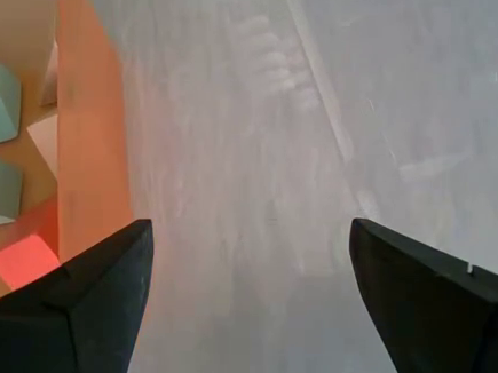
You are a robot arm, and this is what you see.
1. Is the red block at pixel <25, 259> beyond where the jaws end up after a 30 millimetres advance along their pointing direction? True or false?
True.
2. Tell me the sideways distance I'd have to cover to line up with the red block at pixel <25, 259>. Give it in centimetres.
Just about 9.5 centimetres left.
